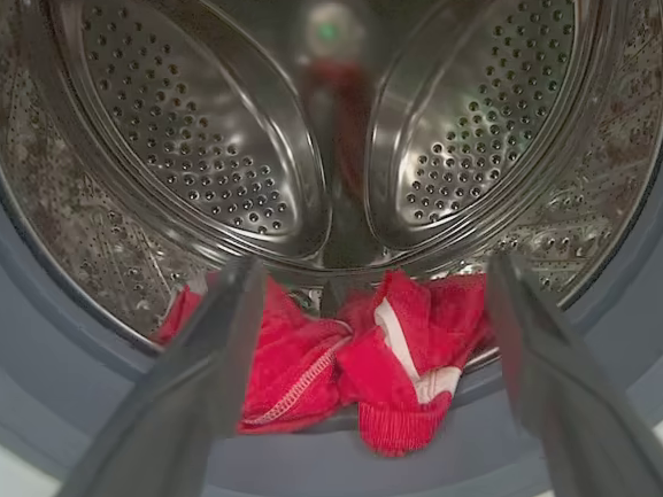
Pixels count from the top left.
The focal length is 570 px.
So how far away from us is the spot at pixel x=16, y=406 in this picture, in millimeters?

I'd say 218 millimeters.

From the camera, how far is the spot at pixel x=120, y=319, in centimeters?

Close to 29.4 centimeters.

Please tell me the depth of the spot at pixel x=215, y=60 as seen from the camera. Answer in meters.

0.472 meters from the camera.

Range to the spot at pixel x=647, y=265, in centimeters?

The depth is 22.4 centimeters.

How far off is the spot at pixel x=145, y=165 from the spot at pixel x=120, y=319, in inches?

Somewhere around 9.6 inches.

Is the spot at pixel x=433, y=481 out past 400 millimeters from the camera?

no

